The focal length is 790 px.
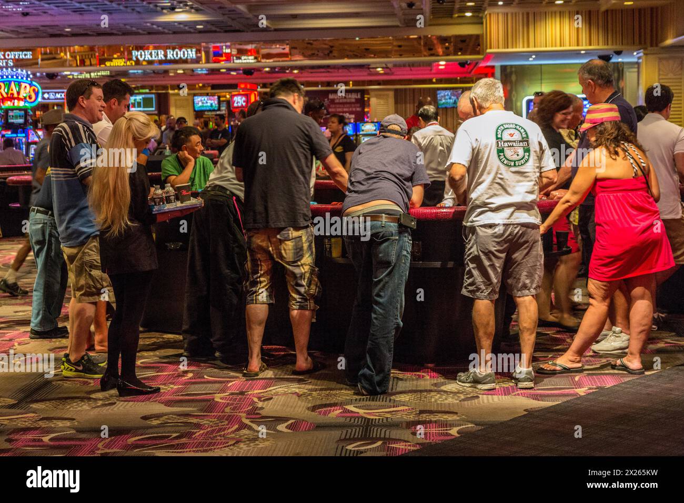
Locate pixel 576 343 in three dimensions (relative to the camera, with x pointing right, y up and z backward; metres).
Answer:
(1.37, -0.54, -4.62)

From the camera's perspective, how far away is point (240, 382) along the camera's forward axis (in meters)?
4.57

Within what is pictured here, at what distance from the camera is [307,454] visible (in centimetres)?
329

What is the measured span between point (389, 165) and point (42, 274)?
2.93 m

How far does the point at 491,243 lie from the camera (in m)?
4.28

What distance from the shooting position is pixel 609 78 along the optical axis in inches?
199

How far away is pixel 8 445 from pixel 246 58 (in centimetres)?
1326

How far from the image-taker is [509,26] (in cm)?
1379

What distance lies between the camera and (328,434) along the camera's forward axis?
357 centimetres

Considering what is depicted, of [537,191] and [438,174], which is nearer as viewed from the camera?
[537,191]

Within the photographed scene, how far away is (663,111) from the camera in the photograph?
220 inches

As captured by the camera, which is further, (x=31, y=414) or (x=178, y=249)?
(x=178, y=249)

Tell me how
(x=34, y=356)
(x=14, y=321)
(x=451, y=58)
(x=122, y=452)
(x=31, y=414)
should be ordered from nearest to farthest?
(x=122, y=452) < (x=31, y=414) < (x=34, y=356) < (x=14, y=321) < (x=451, y=58)

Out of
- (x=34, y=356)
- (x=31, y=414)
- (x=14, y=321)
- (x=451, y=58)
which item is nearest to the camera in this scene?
(x=31, y=414)

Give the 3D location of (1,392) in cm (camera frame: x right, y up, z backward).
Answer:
(-191, -79, -444)

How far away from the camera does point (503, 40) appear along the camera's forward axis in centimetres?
1383

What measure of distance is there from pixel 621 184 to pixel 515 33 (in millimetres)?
10038

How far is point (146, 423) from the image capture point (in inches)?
149

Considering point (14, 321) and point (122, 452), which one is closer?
point (122, 452)

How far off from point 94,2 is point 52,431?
36.1 feet

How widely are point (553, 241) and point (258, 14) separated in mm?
10278

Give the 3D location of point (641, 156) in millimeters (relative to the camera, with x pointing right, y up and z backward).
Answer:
(1715, 547, -4531)
